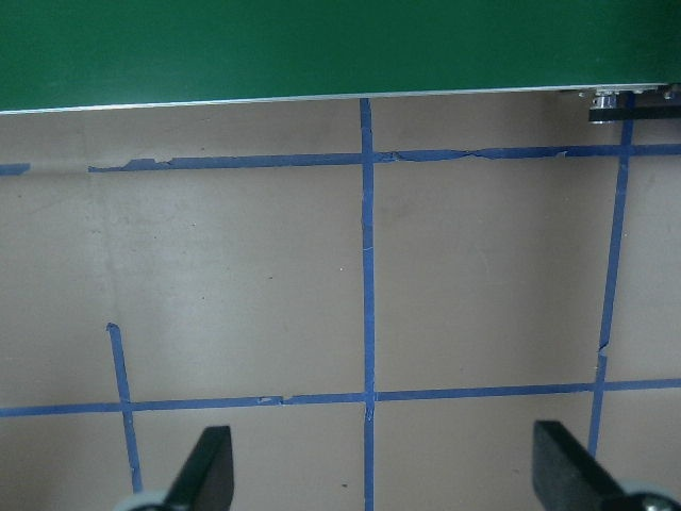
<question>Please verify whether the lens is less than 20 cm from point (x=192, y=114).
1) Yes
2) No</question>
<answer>2</answer>
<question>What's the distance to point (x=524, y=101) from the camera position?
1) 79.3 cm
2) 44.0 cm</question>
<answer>2</answer>
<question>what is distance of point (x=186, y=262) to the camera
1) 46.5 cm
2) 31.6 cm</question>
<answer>1</answer>
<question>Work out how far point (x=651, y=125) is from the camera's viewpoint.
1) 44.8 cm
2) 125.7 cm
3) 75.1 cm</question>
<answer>1</answer>
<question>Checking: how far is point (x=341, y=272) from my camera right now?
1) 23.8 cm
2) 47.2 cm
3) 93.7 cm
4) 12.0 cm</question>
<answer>2</answer>
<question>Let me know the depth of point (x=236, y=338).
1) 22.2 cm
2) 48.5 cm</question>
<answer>2</answer>
